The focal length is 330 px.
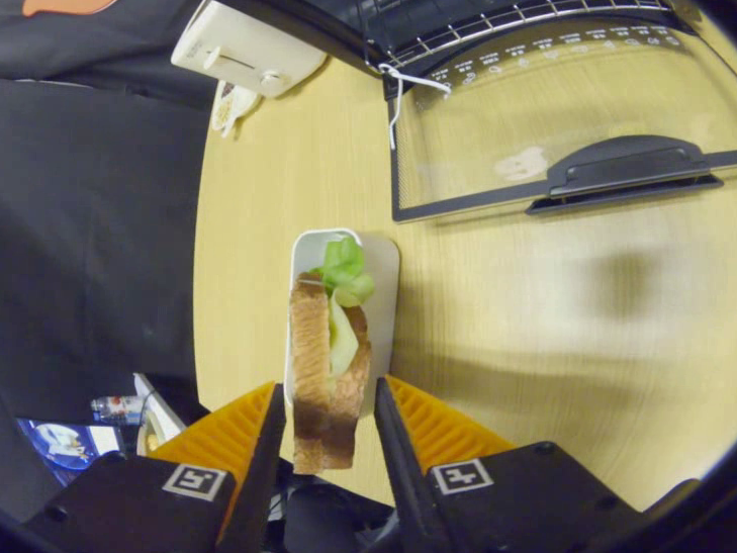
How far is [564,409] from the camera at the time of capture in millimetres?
148

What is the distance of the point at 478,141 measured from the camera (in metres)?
0.19

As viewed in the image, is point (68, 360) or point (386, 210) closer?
point (386, 210)

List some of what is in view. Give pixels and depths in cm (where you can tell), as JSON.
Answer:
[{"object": "white boxy appliance", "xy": [245, 47], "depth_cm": 22.0}, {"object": "sandwich", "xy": [328, 371]}, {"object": "pale wooden table", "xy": [511, 320], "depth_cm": 18.1}, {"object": "small white tray", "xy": [380, 291]}, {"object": "wire rack", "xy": [511, 17]}, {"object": "white string", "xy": [400, 79]}]

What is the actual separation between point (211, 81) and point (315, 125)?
53.7cm

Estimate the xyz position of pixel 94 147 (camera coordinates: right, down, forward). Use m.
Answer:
(-0.667, -0.359, 0.520)

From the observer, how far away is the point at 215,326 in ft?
1.35

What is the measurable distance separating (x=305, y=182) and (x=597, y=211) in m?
0.26

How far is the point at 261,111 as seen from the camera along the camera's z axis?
0.37m

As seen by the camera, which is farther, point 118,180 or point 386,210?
point 118,180

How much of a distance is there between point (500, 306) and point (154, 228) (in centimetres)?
86.0

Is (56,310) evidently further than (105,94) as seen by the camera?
Yes

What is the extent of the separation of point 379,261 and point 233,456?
157 mm

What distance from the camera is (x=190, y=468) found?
6.7 cm

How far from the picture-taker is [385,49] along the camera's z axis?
192mm

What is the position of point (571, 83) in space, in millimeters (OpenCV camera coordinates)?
(142, -139, 142)

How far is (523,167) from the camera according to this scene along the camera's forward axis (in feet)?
0.57

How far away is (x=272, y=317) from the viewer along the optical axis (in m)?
0.32
